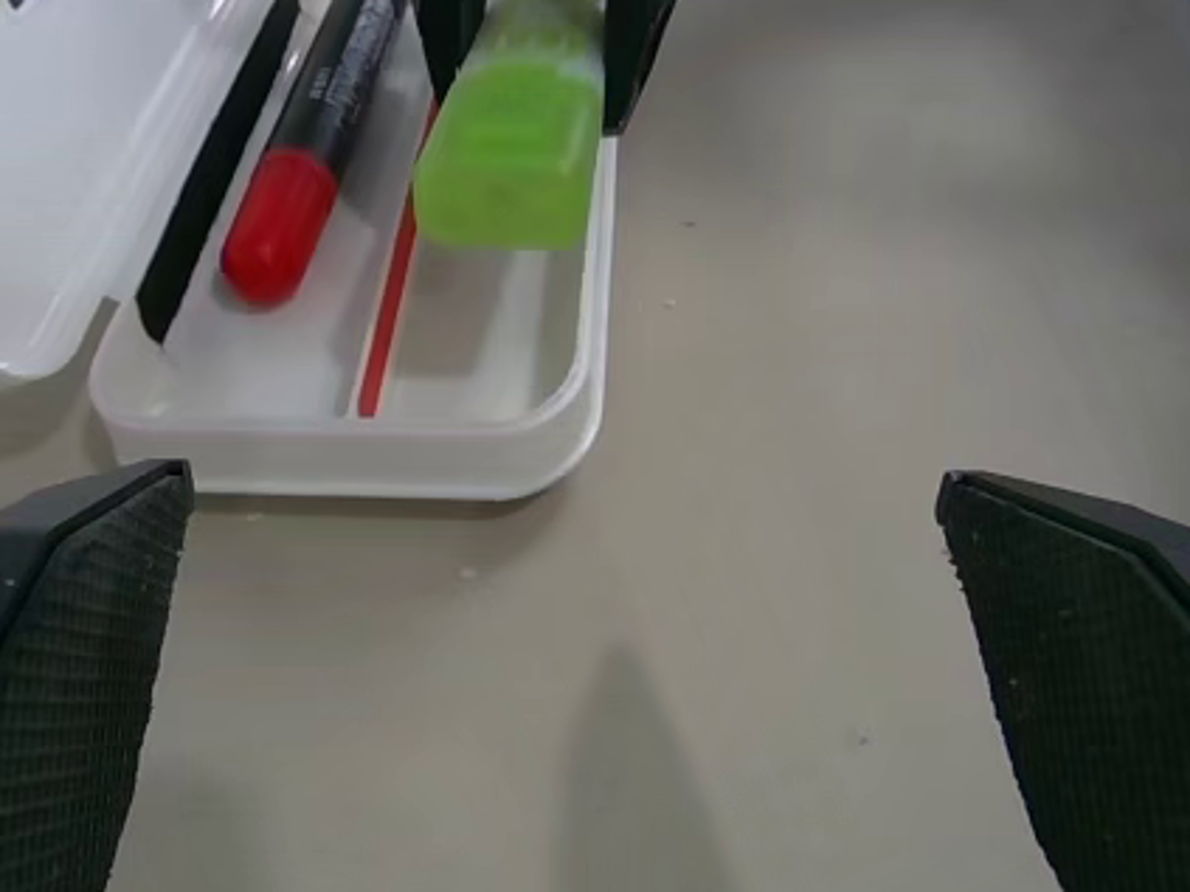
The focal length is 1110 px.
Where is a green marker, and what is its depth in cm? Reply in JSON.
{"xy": [519, 125], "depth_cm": 16.8}
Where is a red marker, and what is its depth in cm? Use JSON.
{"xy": [319, 130], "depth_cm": 21.1}
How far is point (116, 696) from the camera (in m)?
0.084
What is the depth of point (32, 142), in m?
0.175
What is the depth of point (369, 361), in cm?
18.4
